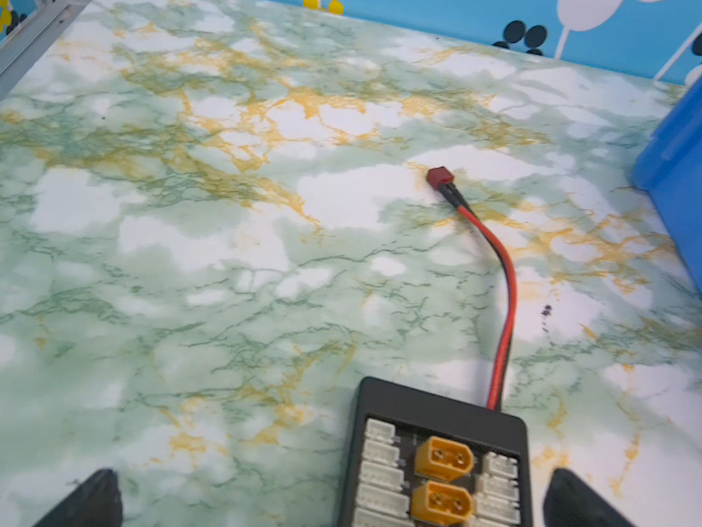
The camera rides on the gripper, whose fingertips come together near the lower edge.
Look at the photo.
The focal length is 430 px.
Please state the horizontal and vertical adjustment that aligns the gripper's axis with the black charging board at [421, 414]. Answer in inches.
1.6 to the right / 1.7 down
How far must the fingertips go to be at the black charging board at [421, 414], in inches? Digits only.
3.4
